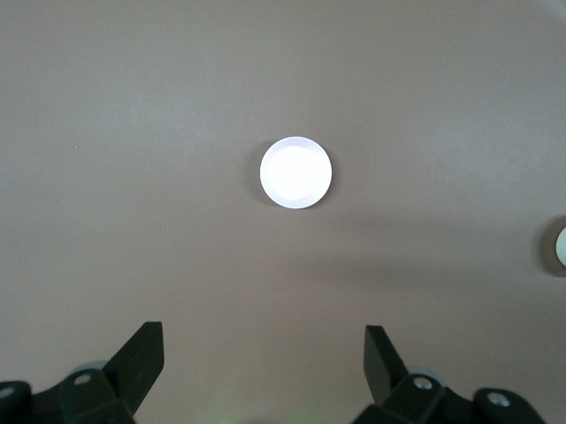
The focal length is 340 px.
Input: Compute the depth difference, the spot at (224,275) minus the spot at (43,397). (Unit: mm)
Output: It's 537 mm farther away.
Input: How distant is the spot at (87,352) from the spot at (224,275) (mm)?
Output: Roughly 314 mm.
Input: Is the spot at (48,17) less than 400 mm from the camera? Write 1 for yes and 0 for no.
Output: 0
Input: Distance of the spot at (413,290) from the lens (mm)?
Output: It's about 642 mm away.
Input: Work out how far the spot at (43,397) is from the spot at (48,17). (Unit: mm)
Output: 702 mm
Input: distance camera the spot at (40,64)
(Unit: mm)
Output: Roughly 591 mm.
